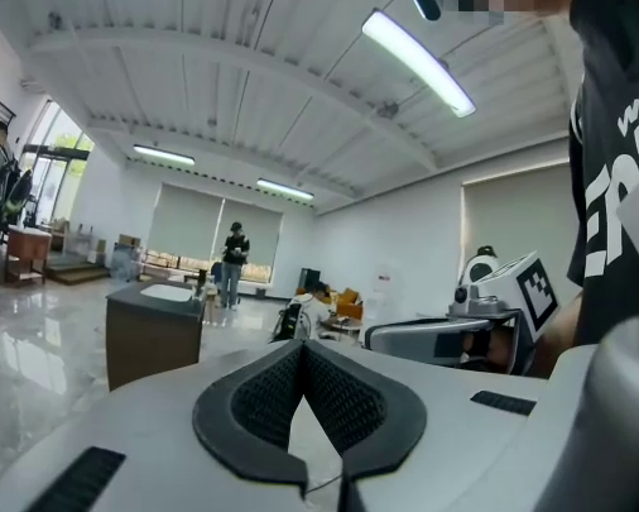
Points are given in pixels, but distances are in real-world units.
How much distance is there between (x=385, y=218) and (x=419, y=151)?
1.433m

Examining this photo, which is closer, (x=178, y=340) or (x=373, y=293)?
(x=178, y=340)

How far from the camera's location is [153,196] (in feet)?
10.786

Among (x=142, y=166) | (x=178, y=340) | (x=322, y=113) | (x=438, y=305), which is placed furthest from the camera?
(x=142, y=166)

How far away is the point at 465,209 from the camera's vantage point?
2255 millimetres

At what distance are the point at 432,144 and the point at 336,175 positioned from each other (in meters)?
1.828

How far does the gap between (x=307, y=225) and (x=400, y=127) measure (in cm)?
345.4

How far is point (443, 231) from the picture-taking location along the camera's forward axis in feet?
8.167

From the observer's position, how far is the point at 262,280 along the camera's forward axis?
4.616 meters

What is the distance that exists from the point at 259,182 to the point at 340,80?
236.1cm

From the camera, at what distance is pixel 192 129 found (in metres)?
2.311

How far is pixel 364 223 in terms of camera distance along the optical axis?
3915 mm

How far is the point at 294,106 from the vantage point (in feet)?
6.240

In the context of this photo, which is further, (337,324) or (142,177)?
(142,177)

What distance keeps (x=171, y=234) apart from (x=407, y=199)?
4.901 m

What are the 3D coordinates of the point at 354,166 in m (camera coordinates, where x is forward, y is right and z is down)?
(3.149, 0.631, -1.568)

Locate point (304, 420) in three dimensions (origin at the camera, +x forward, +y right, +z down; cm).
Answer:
(112.4, -7.7, 116.7)

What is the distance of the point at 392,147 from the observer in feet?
8.033

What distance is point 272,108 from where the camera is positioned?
1940 mm

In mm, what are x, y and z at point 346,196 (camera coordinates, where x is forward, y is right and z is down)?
(3985, 596, -1270)

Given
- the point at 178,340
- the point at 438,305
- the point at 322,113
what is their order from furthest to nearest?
the point at 438,305
the point at 322,113
the point at 178,340

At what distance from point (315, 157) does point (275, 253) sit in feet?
8.416

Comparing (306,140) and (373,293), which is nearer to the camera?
(306,140)
